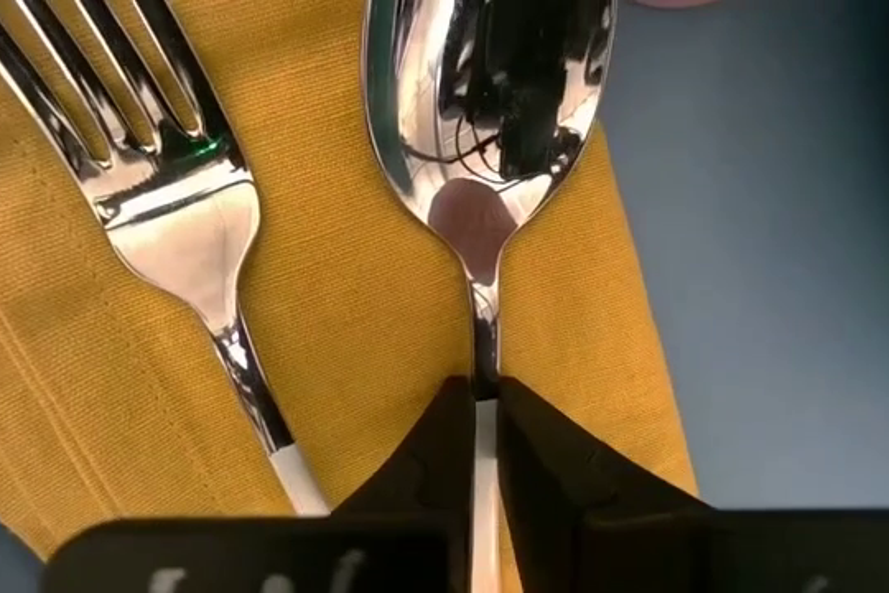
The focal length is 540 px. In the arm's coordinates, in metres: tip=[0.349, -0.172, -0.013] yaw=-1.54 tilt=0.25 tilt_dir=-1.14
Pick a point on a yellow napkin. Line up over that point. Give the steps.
Yellow napkin: at (45, 330)
Spot straight below the gripper: (476, 394)
Error right in the image: about -0.074 m
Error up in the image: about 0.020 m
Image right, in the arm's axes = (cos(yaw), sin(yaw)) = (cos(-1.54), sin(-1.54)) = (0.031, -1.000)
Image up, in the arm's axes = (-sin(yaw), cos(yaw)) = (1.000, 0.031)
Move = error right * image right + error up * image up = -0.074 * (0.031, -1.000) + 0.020 * (1.000, 0.031) = (0.018, 0.075) m
Target = tip + move = (0.349, -0.172) + (0.018, 0.075) = (0.367, -0.097) m
Length of the move = sqrt(0.018^2 + 0.075^2) = 0.077 m
Lined up before the move (within 0.02 m)? 0.077 >= 0.02, so no
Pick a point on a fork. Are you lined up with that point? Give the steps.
Fork: at (178, 196)
Spot straight below the gripper: (476, 394)
Error right in the image: about -0.052 m
Error up in the image: about 0.042 m
Image right, in the arm's axes = (cos(yaw), sin(yaw)) = (cos(-1.54), sin(-1.54)) = (0.031, -1.000)
Image up, in the arm's axes = (-sin(yaw), cos(yaw)) = (1.000, 0.031)
Move = error right * image right + error up * image up = -0.052 * (0.031, -1.000) + 0.042 * (1.000, 0.031) = (0.040, 0.053) m
Target = tip + move = (0.349, -0.172) + (0.040, 0.053) = (0.389, -0.119) m
Length of the move = sqrt(0.040^2 + 0.053^2) = 0.066 m
Lined up (within 0.02 m)? 0.066 >= 0.02, so no
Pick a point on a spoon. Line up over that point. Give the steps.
Spoon: at (491, 114)
Spot straight below the gripper: (476, 394)
Error right in the image: about 0.001 m
Error up in the image: about 0.055 m
Image right, in the arm's axes = (cos(yaw), sin(yaw)) = (cos(-1.54), sin(-1.54)) = (0.031, -1.000)
Image up, in the arm's axes = (-sin(yaw), cos(yaw)) = (1.000, 0.031)
Move = error right * image right + error up * image up = 0.001 * (0.031, -1.000) + 0.055 * (1.000, 0.031) = (0.055, 0.001) m
Target = tip + move = (0.349, -0.172) + (0.055, 0.001) = (0.404, -0.171) m
Length of the move = sqrt(0.055^2 + 0.001^2) = 0.055 m
Lined up before the move (within 0.02 m)? 0.055 >= 0.02, so no
